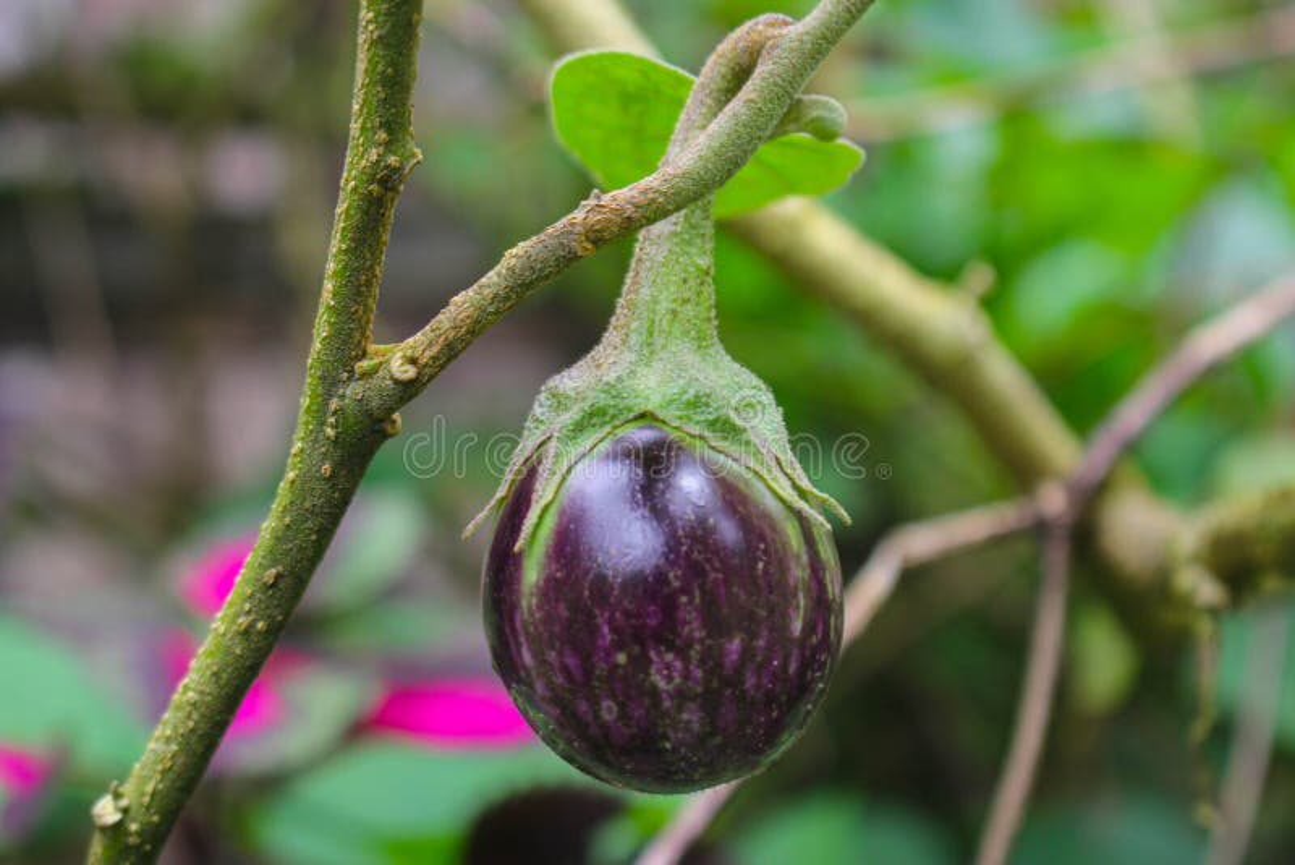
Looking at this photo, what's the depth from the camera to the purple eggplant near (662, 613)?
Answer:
25.5 cm.
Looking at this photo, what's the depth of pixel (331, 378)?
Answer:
25.1 cm.
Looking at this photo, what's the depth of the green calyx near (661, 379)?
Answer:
27.5 cm.
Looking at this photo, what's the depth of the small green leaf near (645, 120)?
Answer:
29.6 cm.
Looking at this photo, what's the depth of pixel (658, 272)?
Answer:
28.0 cm.
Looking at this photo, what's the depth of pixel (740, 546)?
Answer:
25.9 cm.
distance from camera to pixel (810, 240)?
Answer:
44.3 cm.
